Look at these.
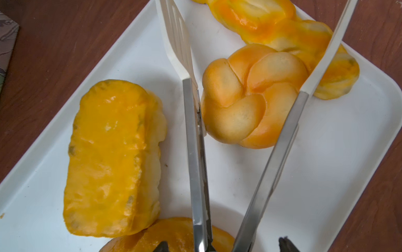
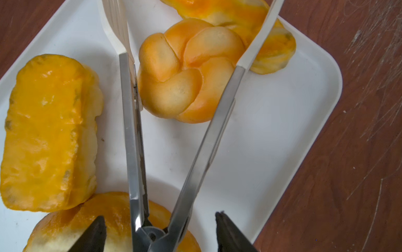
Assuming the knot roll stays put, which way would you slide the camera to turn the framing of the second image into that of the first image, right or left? left
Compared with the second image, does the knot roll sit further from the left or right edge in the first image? left
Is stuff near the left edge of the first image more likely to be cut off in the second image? yes
